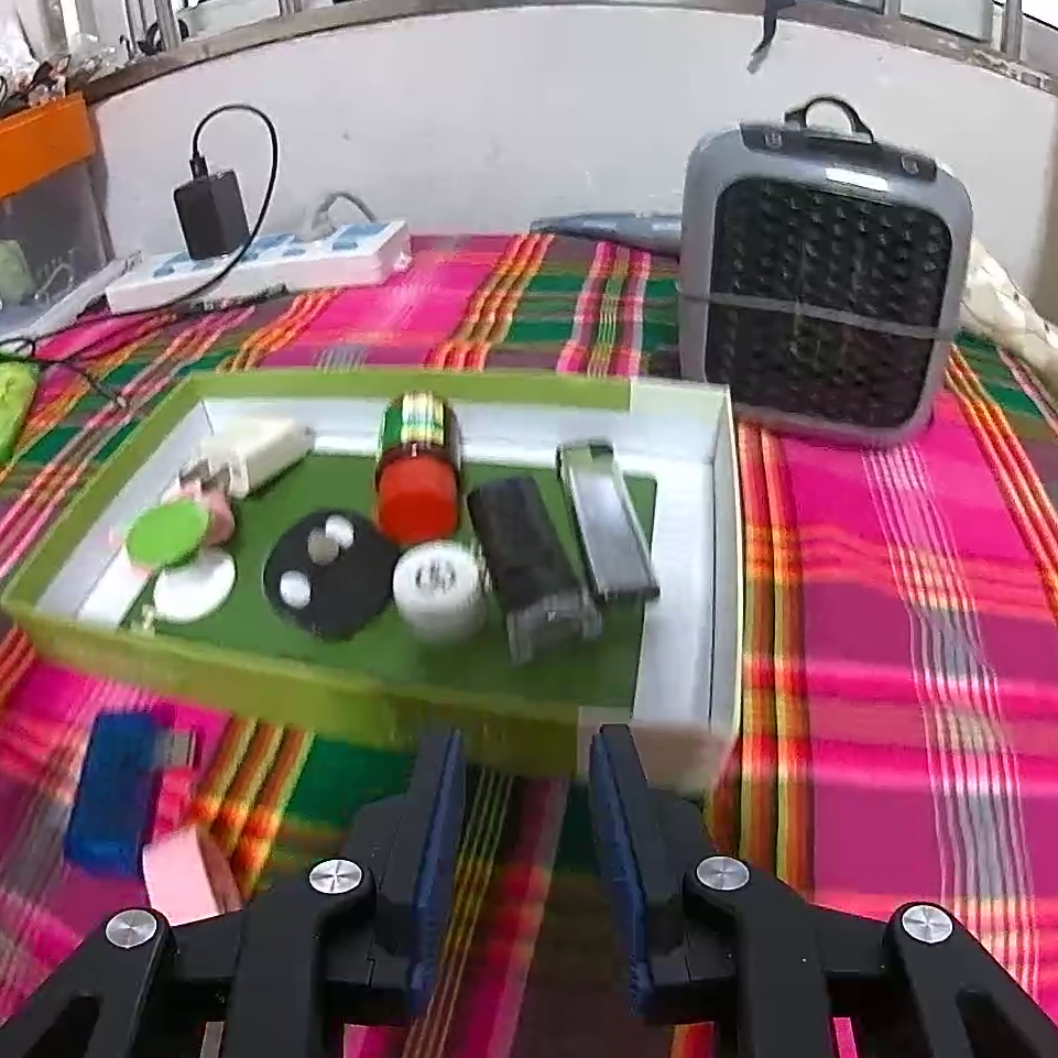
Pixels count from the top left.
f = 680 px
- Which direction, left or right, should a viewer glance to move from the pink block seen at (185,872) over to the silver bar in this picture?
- right
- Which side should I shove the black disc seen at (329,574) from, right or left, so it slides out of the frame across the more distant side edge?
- left
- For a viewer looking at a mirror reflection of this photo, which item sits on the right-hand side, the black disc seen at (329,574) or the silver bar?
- the black disc
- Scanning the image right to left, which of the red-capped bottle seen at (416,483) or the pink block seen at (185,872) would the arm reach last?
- the pink block
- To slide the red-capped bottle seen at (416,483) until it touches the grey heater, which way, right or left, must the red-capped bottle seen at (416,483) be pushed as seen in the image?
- right
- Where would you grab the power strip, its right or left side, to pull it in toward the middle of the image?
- right
